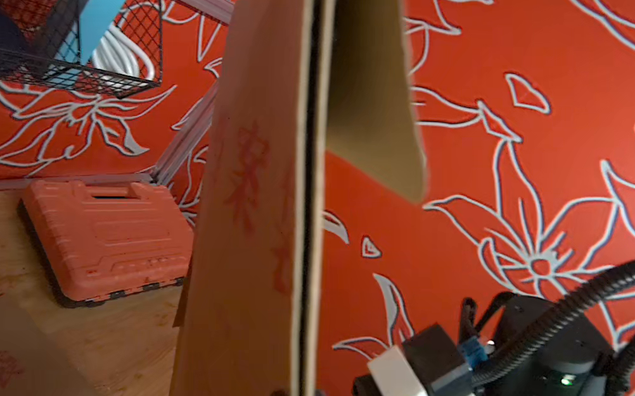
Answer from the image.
> What's the depth of the point at 608,361 in this frame? Measure in cm.
roughly 28.8cm
> I want to know how far the point at 74,197 is from the camera. Measure in cm.
roughly 64.3cm
> Which one is less deep in the scene, the point at 578,24 or the point at 142,80?
the point at 142,80
> Depth check: which is nearer the camera, the point at 437,288 or the point at 603,39?
the point at 603,39
> Find the distance between the point at 476,126 and the camera. Measure in cm.
roughly 73.4cm
